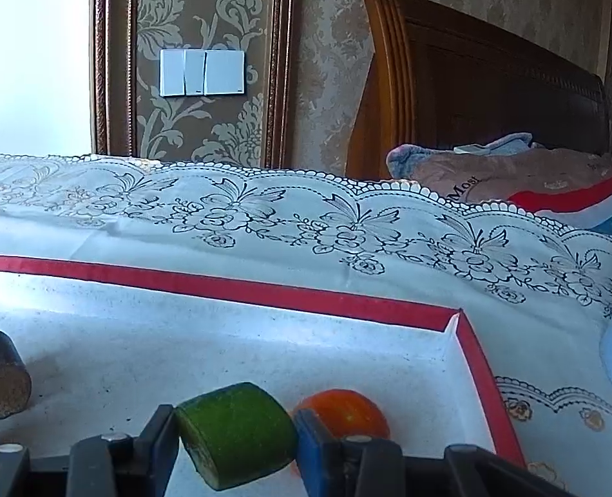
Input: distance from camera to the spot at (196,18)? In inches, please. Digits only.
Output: 32.0
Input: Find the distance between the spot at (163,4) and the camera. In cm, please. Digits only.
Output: 76.2
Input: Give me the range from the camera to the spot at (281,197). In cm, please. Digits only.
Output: 49.4
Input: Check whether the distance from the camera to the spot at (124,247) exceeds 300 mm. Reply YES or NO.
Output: YES
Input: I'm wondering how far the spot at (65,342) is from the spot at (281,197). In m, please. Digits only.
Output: 0.294
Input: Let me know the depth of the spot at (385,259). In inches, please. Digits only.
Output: 15.5
